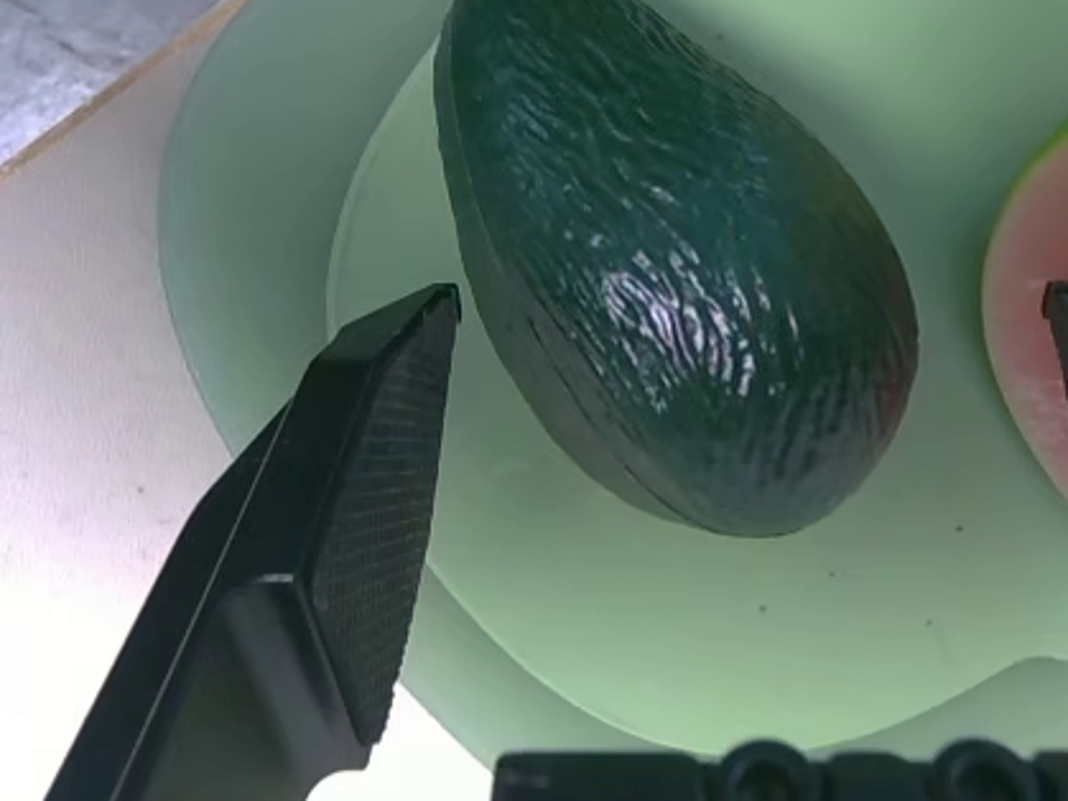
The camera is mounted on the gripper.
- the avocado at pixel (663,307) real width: 2.2 inches.
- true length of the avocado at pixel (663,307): 3.5 inches.
